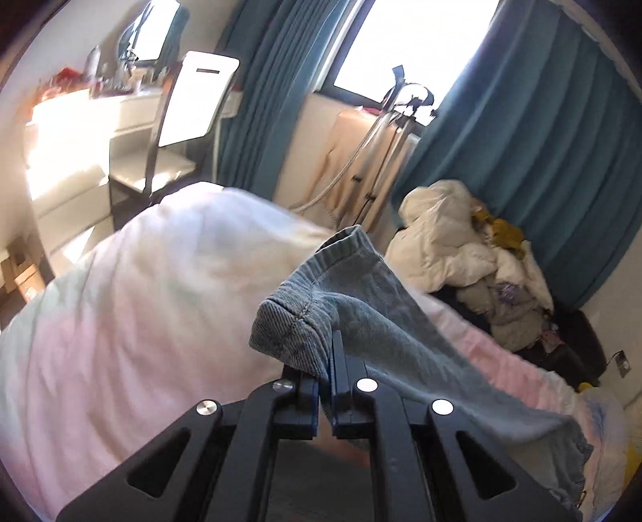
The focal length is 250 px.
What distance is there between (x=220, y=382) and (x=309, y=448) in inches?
3.74

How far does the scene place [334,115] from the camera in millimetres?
1111

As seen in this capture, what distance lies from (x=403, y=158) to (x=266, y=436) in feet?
4.26

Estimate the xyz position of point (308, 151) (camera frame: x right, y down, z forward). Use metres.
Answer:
(-0.066, -0.697, 1.278)

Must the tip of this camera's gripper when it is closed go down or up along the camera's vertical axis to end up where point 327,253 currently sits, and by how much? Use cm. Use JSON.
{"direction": "up", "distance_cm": 4.9}

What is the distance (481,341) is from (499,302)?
0.59 meters

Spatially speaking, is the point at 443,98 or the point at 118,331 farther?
the point at 443,98

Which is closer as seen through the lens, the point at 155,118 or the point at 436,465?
the point at 436,465

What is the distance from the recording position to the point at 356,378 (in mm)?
84

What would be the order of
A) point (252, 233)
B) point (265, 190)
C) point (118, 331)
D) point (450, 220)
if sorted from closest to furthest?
point (118, 331)
point (252, 233)
point (450, 220)
point (265, 190)

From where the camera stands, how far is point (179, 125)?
0.67m

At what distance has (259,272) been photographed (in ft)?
0.90

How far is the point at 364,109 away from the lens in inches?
39.12

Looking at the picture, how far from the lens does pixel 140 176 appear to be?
72.6cm

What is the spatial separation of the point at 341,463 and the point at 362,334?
0.13m

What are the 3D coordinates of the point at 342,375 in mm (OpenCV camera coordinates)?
(8, 37, 84)

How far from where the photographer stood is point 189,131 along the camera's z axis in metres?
0.74

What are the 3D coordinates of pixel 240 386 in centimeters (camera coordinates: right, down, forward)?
(-7.0, 9.8, 19.1)

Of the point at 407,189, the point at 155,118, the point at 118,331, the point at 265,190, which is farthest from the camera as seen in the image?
the point at 265,190

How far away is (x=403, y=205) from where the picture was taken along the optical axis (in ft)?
3.09

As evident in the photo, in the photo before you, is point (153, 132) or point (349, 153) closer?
point (153, 132)

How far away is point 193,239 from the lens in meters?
0.26

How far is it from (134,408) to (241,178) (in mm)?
1495

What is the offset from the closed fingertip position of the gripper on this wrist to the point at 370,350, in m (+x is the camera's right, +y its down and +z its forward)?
(0.031, 0.011, 0.011)

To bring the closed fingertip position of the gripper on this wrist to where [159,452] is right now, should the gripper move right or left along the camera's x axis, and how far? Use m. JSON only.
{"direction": "left", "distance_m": 0.044}

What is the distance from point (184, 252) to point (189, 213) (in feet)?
0.26

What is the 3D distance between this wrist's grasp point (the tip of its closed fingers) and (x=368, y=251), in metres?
0.08
